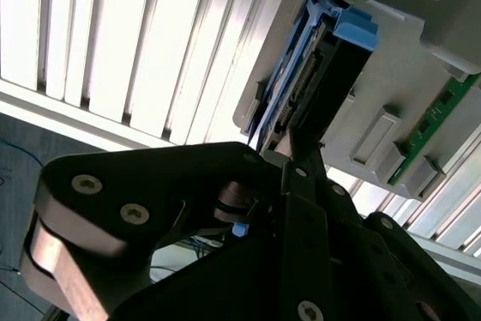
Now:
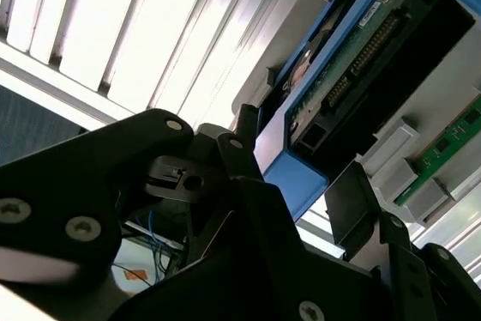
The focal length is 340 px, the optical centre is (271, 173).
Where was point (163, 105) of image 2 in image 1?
[177, 125]
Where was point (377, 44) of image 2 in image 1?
[305, 77]
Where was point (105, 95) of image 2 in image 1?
[128, 125]
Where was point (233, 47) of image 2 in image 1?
[226, 69]
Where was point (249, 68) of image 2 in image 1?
[242, 84]
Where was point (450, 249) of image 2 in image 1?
[456, 217]
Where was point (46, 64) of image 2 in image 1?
[78, 107]
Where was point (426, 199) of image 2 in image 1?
[420, 176]
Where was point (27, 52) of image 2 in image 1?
[62, 100]
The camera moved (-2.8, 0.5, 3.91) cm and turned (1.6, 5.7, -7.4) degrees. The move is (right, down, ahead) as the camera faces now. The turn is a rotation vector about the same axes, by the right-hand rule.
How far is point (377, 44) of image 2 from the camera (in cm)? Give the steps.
Match in image 1: (305, 77)
Lens distortion: small
Without the rotation = (305, 77) rotated by (-1.6, -5.7, 7.4) degrees = (282, 91)
Shift in x = 282 - 377 = -95 px
Pixels from centre = 282 - 271 = 11 px
Depth = (focal length × move right - pixels from centre × move ahead) / shift = (340 × (-2.8) - 11 × 3.91) / (-95) = (-952 - 43.01) / (-95) = -995.01 / (-95) = 10.5 cm
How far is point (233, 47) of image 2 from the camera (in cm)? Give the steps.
Match in image 1: (226, 69)
Lens distortion: small
Without the rotation = (226, 69) rotated by (-1.6, -5.7, 7.4) degrees = (205, 71)
Shift in x = 205 - 233 = -28 px
Pixels from centre = 205 - 271 = -66 px
Depth = (focal length × move right - pixels from centre × move ahead) / shift = (340 × (-2.8) - (-66) × 3.91) / (-28) = (-952 - (-258.06)) / (-28) = -693.94 / (-28) = 24.8 cm
